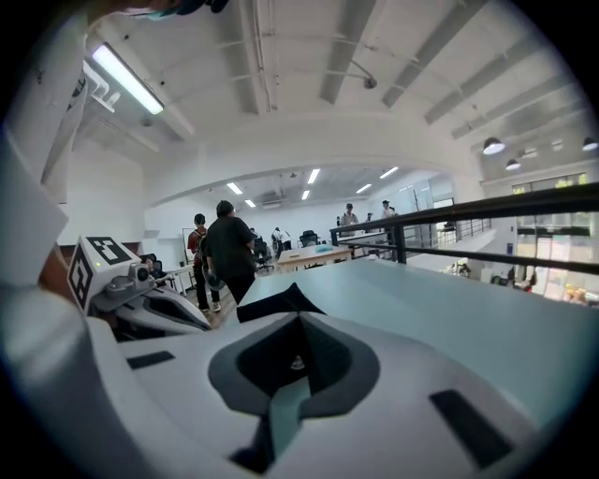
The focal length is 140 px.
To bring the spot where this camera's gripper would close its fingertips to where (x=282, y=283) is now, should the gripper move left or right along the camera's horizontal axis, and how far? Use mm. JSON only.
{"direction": "left", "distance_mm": 91}

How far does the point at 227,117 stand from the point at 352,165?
2.63m

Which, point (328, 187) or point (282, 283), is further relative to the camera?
point (328, 187)

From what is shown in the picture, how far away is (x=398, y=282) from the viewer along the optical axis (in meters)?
0.49

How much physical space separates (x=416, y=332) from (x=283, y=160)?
101.52 inches

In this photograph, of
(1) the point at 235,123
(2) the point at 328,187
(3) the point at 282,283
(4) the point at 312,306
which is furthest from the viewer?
(2) the point at 328,187

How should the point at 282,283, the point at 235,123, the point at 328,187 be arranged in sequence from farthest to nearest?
the point at 328,187 → the point at 235,123 → the point at 282,283

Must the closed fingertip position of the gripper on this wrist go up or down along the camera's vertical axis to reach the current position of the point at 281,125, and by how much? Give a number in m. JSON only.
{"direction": "up", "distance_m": 2.208}

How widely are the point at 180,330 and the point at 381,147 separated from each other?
357.8 cm

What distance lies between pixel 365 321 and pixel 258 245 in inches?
174.15

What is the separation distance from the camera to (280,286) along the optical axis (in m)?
0.68

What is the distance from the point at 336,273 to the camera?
29.32 inches

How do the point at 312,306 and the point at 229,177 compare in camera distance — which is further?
the point at 229,177

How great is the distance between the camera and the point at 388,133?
243.9cm

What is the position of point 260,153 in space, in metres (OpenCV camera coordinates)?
(-0.692, -1.518, 2.156)

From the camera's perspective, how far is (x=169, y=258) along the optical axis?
8.441ft

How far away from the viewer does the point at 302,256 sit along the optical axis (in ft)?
5.14

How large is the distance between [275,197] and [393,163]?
4173 millimetres

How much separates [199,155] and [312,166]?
83.39 inches

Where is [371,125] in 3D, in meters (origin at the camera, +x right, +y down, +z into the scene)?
(1.527, -2.532, 2.379)

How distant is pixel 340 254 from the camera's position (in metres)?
1.47

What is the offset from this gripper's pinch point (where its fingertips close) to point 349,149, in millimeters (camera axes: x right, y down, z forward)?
(922, -1800, 2199)

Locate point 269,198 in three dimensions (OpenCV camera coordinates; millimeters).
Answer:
(-1256, -1709, 5382)

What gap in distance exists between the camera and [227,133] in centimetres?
210.2

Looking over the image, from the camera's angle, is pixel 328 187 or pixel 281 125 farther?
pixel 328 187

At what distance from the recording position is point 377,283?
1.735ft

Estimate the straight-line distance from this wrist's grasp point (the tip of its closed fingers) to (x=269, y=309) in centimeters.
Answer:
38.4
